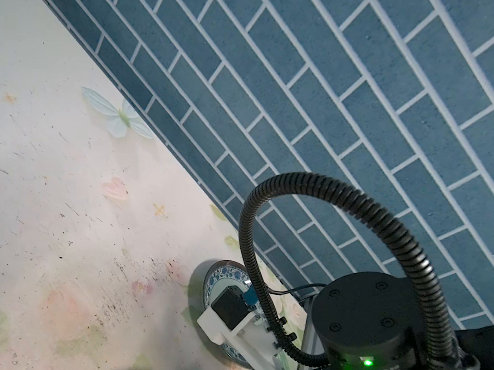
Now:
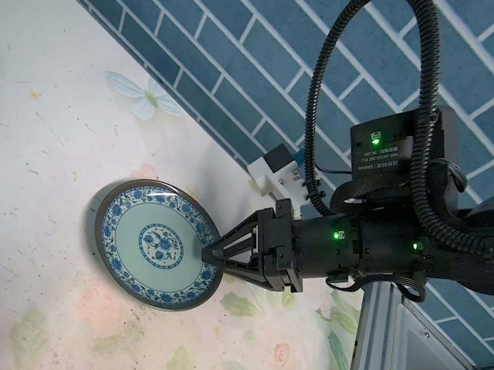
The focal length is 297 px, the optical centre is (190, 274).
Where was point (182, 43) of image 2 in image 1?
[156, 74]
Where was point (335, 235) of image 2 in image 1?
moved
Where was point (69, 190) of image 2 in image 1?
[38, 194]
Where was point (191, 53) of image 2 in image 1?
[164, 84]
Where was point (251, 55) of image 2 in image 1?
[218, 95]
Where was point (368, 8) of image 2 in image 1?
[315, 74]
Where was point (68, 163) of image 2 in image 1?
[40, 167]
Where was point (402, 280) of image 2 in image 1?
moved
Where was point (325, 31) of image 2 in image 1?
[281, 86]
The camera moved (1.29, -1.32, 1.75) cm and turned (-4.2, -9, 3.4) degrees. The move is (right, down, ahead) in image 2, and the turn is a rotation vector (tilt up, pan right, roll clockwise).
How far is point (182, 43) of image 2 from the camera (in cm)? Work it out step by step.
In image 1: (156, 74)
Lens distortion: small, but non-square pixels can throw off triangulation
Depth by eye ≈ 46.8 cm
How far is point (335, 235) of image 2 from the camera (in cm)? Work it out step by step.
In image 1: it moved, so can't triangulate
Depth by eye ≈ 25.6 cm
